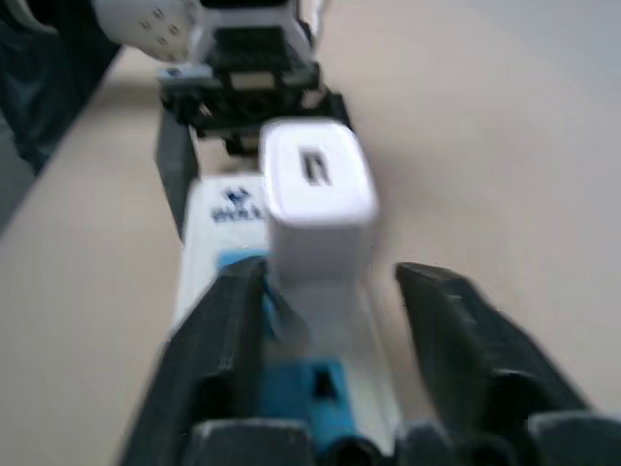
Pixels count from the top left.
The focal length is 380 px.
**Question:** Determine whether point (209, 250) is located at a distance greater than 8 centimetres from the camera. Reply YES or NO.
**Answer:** YES

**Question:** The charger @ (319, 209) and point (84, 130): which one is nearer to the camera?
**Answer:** the charger @ (319, 209)

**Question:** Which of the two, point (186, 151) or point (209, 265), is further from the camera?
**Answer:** point (186, 151)

